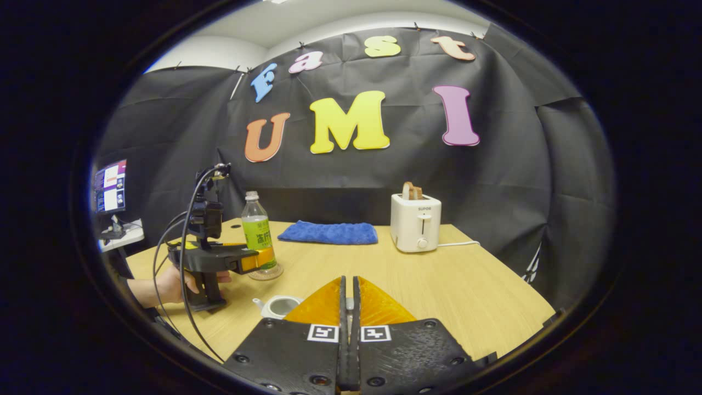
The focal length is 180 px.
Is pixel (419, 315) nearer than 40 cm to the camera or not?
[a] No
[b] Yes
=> b
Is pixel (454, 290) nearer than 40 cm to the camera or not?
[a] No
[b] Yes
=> b
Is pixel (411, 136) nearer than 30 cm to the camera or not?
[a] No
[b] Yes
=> a
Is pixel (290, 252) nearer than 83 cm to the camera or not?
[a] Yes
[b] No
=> a
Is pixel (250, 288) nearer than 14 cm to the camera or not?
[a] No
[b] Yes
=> a
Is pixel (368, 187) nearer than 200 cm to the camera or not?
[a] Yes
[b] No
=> a
